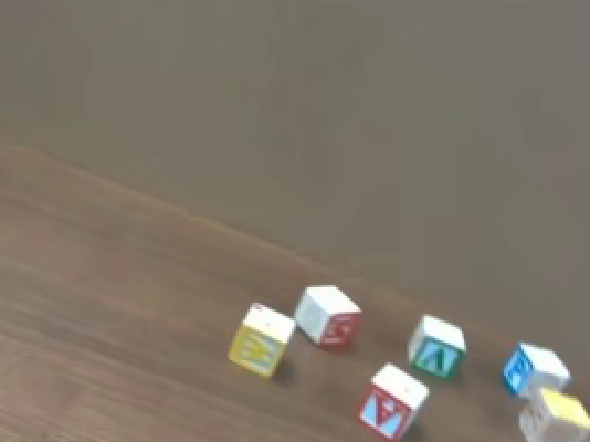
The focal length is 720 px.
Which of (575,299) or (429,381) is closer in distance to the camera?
(429,381)

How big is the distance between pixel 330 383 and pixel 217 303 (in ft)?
0.320

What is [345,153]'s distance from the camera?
23.81 inches

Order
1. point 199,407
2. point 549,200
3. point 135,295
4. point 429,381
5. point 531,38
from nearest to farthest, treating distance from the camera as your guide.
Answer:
point 199,407 → point 135,295 → point 429,381 → point 531,38 → point 549,200

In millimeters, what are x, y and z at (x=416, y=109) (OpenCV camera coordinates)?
(92, -86, 587)

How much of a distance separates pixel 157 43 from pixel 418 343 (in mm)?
311

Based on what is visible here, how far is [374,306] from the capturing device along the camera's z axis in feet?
1.973

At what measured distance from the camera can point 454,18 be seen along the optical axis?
0.562 metres

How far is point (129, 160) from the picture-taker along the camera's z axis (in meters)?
0.620

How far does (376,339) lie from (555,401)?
12.7 cm

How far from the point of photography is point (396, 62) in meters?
0.576

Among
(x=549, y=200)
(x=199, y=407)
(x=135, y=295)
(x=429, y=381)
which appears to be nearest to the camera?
(x=199, y=407)

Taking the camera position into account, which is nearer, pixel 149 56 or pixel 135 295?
pixel 135 295

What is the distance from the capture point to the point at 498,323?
0.649 meters

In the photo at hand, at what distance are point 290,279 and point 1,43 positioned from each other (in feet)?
1.037

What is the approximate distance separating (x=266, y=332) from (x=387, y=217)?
0.708 ft

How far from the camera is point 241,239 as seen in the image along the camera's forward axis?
2.028 feet

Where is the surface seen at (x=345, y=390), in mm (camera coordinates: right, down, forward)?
(31, 110, 469)

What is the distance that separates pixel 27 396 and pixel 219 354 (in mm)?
136

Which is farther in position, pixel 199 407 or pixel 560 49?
pixel 560 49

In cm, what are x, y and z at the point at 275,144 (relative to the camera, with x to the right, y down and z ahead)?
(-1.9, -6.3, 60.6)

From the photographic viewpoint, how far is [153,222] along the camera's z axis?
1.907 ft

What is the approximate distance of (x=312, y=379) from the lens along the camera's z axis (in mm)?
465
